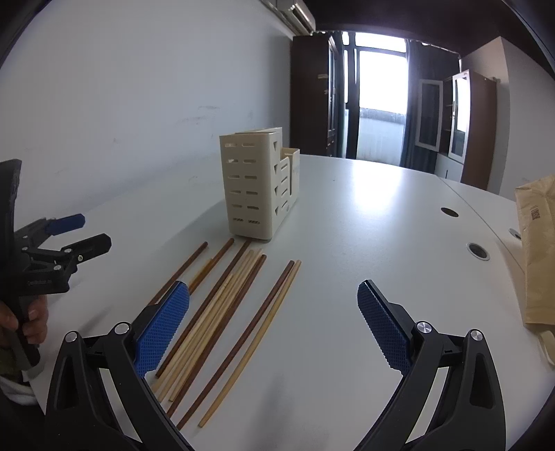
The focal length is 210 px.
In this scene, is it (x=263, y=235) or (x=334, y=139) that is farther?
(x=334, y=139)

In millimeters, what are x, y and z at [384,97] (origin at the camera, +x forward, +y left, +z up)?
(2493, -1609, 1949)

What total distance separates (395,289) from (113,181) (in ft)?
3.024

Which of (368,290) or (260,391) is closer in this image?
(368,290)

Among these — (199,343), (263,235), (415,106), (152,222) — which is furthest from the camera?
(415,106)

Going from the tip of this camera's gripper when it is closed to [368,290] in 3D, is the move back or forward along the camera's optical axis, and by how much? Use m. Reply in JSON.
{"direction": "back", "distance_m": 0.036}

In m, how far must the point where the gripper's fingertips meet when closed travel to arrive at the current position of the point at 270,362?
0.095

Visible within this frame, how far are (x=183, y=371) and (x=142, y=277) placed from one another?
166mm

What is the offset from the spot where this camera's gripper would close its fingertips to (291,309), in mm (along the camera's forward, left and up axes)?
(93, -13, -55)

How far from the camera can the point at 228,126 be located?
1265mm

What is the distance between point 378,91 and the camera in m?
2.483

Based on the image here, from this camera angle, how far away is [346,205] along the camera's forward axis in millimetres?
460

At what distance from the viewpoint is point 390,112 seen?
257.1 centimetres

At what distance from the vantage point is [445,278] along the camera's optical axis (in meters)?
0.239

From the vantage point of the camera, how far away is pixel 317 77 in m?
1.841

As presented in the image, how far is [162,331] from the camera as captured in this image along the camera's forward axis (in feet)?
0.239

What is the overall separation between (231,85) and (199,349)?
145.2 cm

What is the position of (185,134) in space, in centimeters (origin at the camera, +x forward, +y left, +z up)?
(94.3, 47.0, 46.6)

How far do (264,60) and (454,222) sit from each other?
1.833 metres

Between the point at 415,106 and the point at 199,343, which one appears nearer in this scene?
the point at 199,343

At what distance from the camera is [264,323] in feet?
0.671

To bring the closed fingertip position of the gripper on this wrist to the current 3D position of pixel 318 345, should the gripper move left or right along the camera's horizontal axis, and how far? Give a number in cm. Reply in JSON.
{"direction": "right", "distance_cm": 3.8}

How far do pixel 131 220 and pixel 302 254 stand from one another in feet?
1.324

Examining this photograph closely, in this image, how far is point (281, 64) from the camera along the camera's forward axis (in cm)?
170.8

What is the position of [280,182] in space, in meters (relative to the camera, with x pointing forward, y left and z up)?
(0.338, -0.003, 0.070)

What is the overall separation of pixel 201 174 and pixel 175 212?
0.325 m

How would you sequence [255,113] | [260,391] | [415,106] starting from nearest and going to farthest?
[260,391], [255,113], [415,106]
